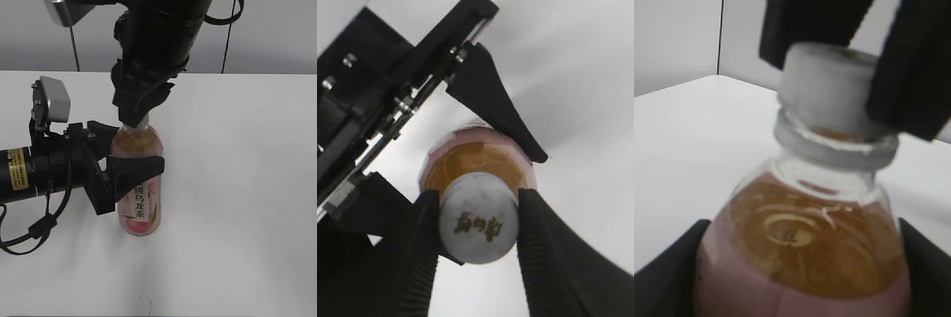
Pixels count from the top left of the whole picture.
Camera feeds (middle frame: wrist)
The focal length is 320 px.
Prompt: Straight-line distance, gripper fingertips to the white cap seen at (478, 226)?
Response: around 1.5 centimetres

